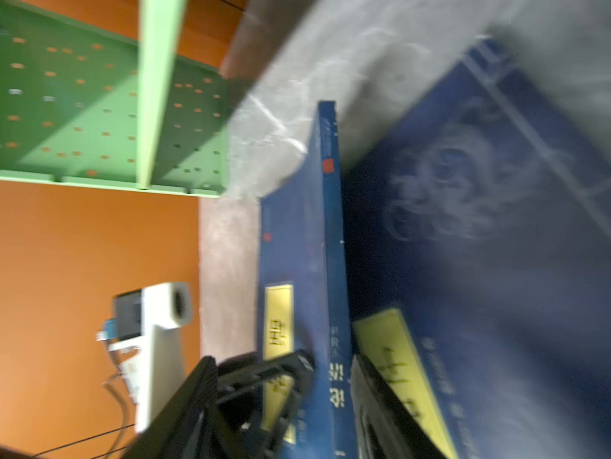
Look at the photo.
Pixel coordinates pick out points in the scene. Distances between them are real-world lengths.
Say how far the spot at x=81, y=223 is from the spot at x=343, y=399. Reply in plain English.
approx 618 mm
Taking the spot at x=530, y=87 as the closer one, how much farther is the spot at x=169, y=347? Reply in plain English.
82 mm.
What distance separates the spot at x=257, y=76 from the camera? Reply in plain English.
Approximately 316 mm.
